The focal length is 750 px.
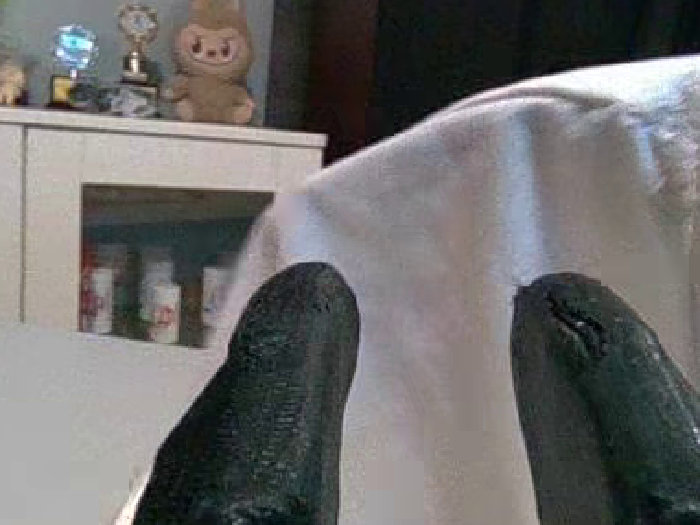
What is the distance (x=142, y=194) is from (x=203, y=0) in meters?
0.40

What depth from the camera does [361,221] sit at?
0.16m

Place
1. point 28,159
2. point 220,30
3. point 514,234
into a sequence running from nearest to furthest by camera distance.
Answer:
point 514,234, point 28,159, point 220,30

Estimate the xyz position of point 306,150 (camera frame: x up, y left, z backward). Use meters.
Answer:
(0.144, 0.055, -0.972)

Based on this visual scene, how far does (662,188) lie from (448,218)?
0.137 feet

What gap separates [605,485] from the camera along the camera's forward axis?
0.06 m

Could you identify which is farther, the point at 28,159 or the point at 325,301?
the point at 28,159

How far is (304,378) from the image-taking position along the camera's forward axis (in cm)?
7.2

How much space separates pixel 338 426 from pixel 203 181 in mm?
886

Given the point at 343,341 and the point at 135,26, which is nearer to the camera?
the point at 343,341

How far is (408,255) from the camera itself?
0.16 metres

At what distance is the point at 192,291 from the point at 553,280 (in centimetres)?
97.4

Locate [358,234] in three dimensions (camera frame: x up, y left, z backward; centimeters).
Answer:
(0.6, -0.2, -16.2)

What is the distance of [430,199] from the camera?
0.510 feet

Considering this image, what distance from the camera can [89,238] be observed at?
933 millimetres

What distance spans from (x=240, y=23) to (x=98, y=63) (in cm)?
22.4

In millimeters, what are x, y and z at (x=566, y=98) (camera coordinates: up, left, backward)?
(31, -41, -139)

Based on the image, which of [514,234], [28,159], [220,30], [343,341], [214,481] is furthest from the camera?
[220,30]

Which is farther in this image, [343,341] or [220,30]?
[220,30]

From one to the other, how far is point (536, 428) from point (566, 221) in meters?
0.06

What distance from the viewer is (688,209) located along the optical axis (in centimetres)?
12.7

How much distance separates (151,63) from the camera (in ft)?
3.81

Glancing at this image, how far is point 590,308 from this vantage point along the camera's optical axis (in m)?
0.08
